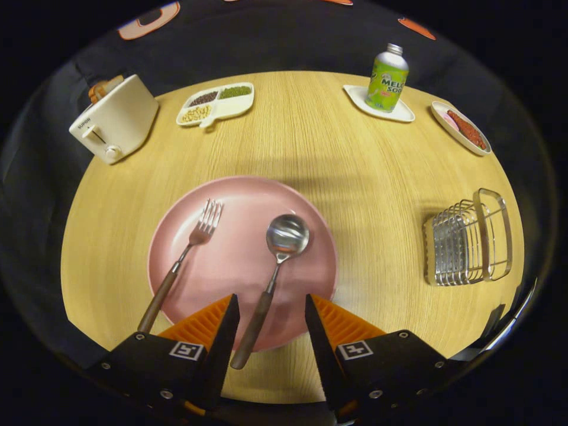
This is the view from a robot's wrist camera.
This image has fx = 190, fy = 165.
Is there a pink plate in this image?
Yes
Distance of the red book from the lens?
I don't see a red book.
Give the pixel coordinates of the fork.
<183, 254>
